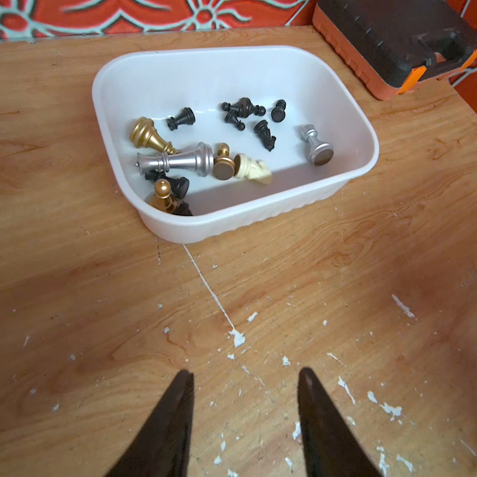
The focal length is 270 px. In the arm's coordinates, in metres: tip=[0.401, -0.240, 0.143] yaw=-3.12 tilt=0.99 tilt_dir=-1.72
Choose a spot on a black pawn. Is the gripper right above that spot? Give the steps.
Black pawn: pixel (185, 118)
Going straight down, the gripper lands at: (204, 384)
Error right in the picture ~ -0.038 m
Error up in the picture ~ 0.234 m
Picture right, in the arm's axes = (cos(yaw), sin(yaw)) = (cos(-3.12), sin(-3.12)) = (-1.000, -0.022)
Picture up, in the arm's axes = (-sin(yaw), cos(yaw)) = (0.022, -1.000)
Move = error right * picture right + error up * picture up = -0.038 * (-1.000, -0.022) + 0.234 * (0.022, -1.000) = (0.043, -0.233) m
Goal = tip + move = (0.401, -0.240) + (0.043, -0.233) = (0.444, -0.473) m
Length of the move = sqrt(0.043**2 + (-0.233)**2) = 0.237 m
Lined up (within 0.02 m)? 0.237 >= 0.02, so no
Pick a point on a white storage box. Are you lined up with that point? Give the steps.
White storage box: pixel (148, 83)
Going straight down, the gripper lands at: (204, 384)
Error right in the picture ~ -0.074 m
Error up in the picture ~ 0.235 m
Picture right, in the arm's axes = (cos(yaw), sin(yaw)) = (cos(-3.12), sin(-3.12)) = (-1.000, -0.022)
Picture up, in the arm's axes = (-sin(yaw), cos(yaw)) = (0.022, -1.000)
Move = error right * picture right + error up * picture up = -0.074 * (-1.000, -0.022) + 0.235 * (0.022, -1.000) = (0.079, -0.233) m
Goal = tip + move = (0.401, -0.240) + (0.079, -0.233) = (0.480, -0.473) m
Length of the move = sqrt(0.079**2 + (-0.233)**2) = 0.246 m
Lined up (within 0.02 m)? 0.246 >= 0.02, so no
